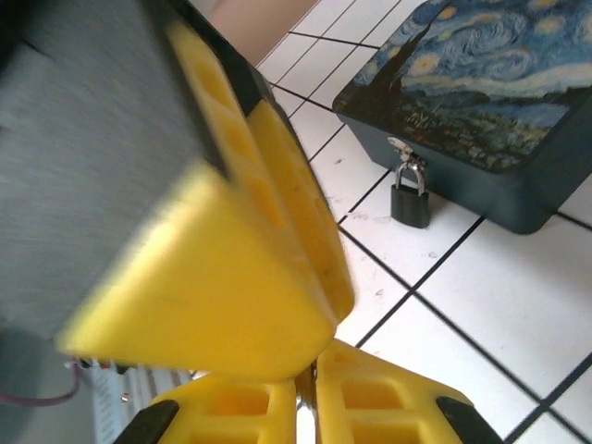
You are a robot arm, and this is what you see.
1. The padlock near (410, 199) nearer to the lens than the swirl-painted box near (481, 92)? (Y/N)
N.
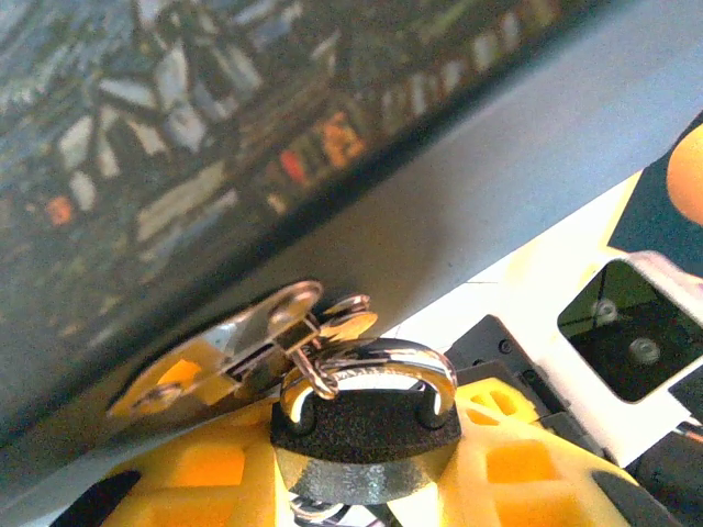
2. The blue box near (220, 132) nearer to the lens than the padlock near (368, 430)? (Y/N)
Y.
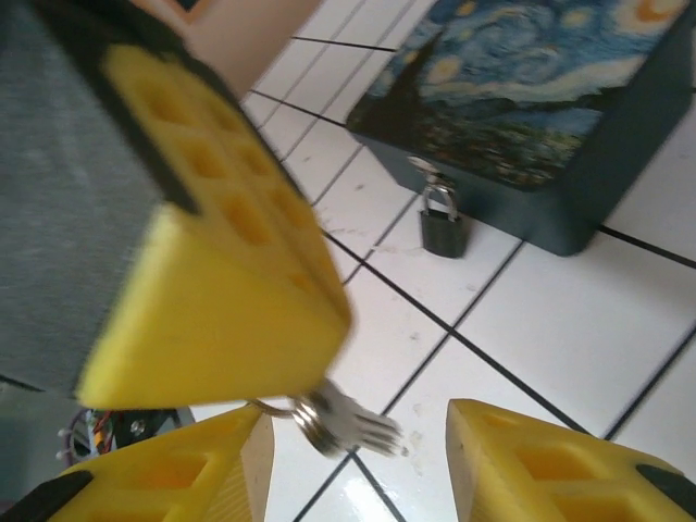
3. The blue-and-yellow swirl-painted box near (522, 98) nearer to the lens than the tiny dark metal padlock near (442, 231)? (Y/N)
Y.
